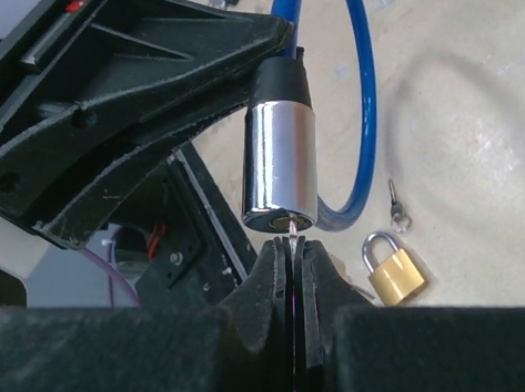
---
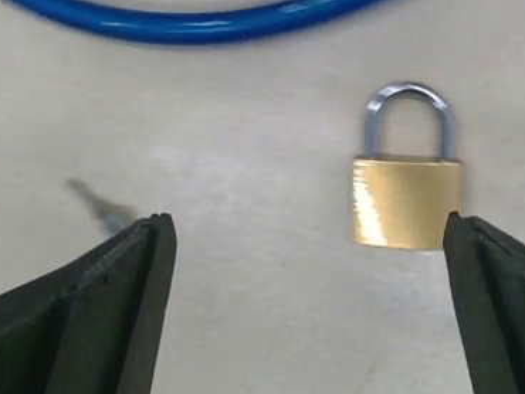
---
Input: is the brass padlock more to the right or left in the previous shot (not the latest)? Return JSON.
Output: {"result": "right"}
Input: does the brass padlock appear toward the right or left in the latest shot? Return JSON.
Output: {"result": "right"}
